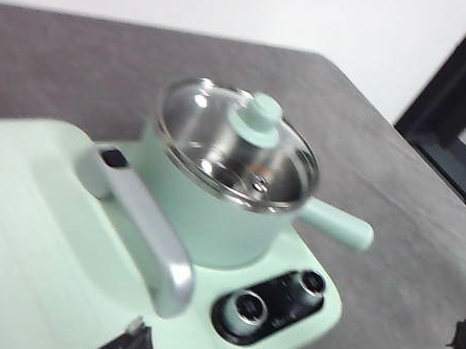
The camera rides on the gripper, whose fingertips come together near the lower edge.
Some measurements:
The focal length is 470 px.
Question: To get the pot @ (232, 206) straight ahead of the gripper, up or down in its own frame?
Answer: Down

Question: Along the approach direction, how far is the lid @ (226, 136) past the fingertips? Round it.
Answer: Around 33cm

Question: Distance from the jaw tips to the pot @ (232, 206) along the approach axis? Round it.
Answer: Around 24cm

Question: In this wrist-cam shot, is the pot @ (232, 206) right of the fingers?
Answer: No

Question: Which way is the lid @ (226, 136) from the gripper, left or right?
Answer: Left

